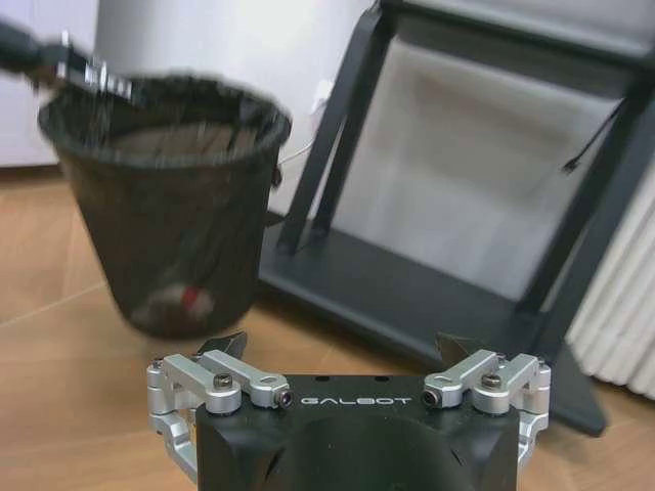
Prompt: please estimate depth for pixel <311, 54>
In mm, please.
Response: 1001 millimeters

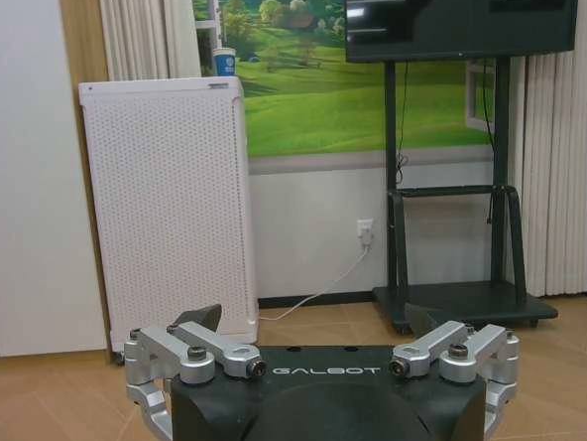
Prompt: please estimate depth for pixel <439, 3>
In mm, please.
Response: 1591 millimeters

